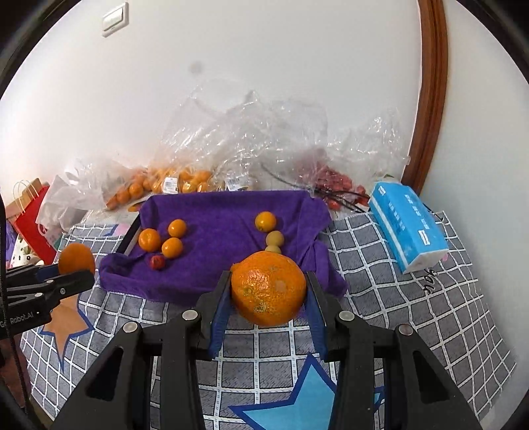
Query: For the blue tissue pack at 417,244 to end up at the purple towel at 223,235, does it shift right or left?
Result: left
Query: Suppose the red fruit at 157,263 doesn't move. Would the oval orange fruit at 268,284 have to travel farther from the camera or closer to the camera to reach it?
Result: farther
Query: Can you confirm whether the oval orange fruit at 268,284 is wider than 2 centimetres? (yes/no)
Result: Yes.
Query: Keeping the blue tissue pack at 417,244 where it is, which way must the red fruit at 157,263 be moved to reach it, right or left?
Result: right
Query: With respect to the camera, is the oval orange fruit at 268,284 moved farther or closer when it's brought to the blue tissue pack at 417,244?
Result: farther
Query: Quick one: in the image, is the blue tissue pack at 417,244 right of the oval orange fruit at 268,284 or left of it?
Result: right
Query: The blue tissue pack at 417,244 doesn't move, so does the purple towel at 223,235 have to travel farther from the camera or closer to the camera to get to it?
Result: closer
